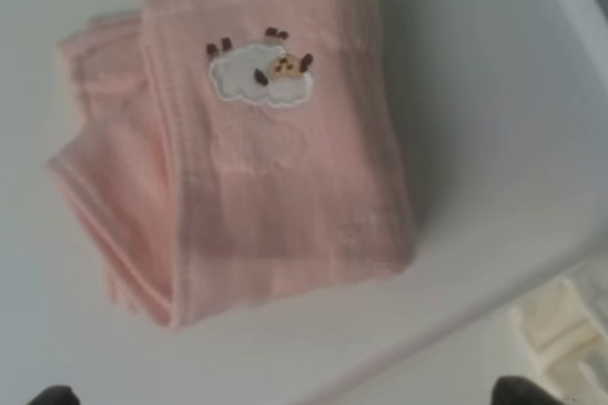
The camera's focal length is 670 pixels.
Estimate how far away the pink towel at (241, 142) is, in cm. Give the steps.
Physical span ~ 12.7 cm
Edges: (53, 172), (388, 119)
Span in the image = sqrt((388 - 53)**2 + (172 - 119)**2) = 339 px
Distance = focal length * physical span / span in the image = 670 * 12.7 / 339 = 25.1 cm
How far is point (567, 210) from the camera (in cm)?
30.6
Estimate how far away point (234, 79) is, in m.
0.250
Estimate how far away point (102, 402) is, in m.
0.295
